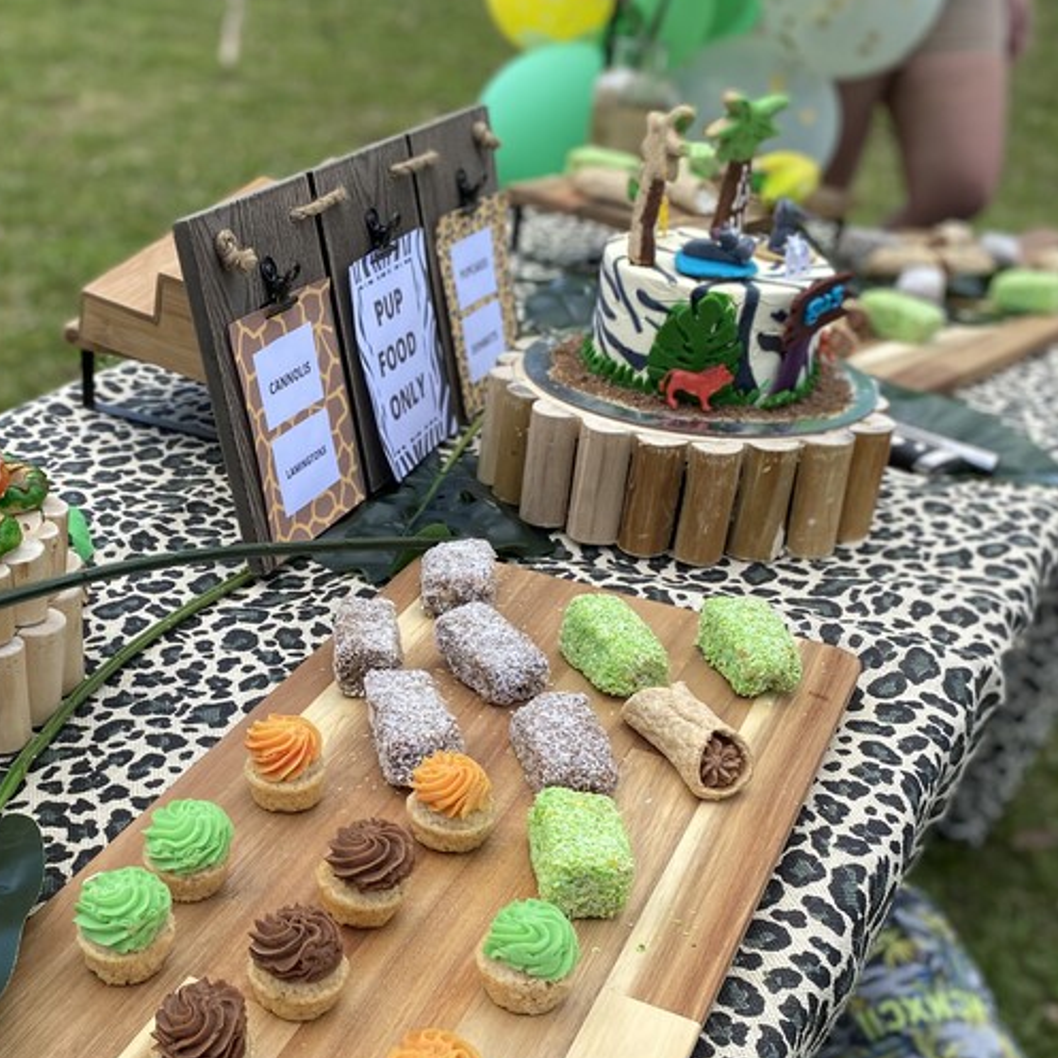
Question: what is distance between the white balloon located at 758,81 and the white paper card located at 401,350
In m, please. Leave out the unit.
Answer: 0.88

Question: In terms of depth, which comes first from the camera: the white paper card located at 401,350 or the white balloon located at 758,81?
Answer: white paper card

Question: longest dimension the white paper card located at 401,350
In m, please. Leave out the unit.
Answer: 0.15

